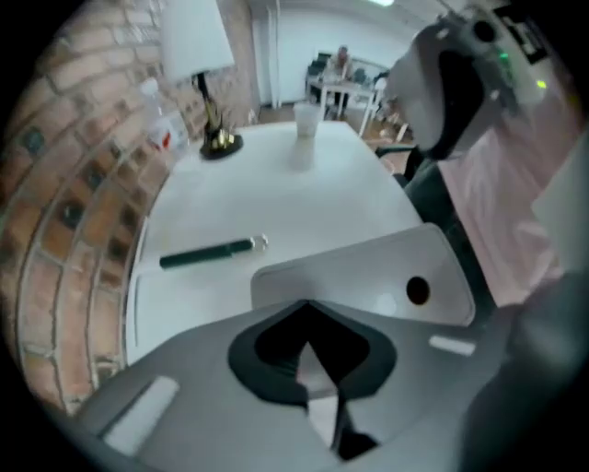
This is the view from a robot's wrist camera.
am i right that the surface at (316, 120) is further from camera than the dark green pen @ (207, 253)
(yes/no) yes
The surface at (370, 166) vs the surface at (359, 210): how much deeper into the scene is the first? Around 6.8cm deeper.
What's the camera depth reading for the cup @ (306, 121)? It's roughly 30.0cm from the lens.
what's the real distance the dark green pen @ (207, 253) to the cup @ (306, 121) Around 37.6cm, point to point.
How distant is the surface at (202, 256) from the surface at (178, 265)? It's about 4.1cm.
